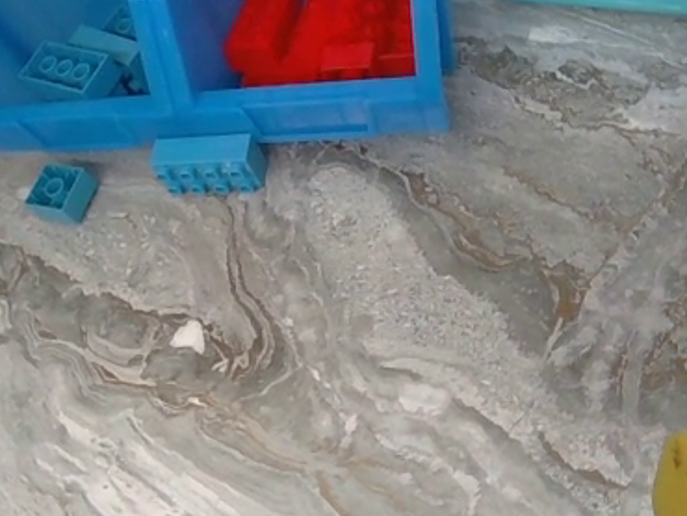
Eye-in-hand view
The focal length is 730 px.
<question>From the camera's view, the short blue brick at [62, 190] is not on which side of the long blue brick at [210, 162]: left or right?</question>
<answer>right</answer>
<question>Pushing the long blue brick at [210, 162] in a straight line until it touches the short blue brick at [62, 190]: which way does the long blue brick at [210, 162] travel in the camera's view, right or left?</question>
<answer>left</answer>
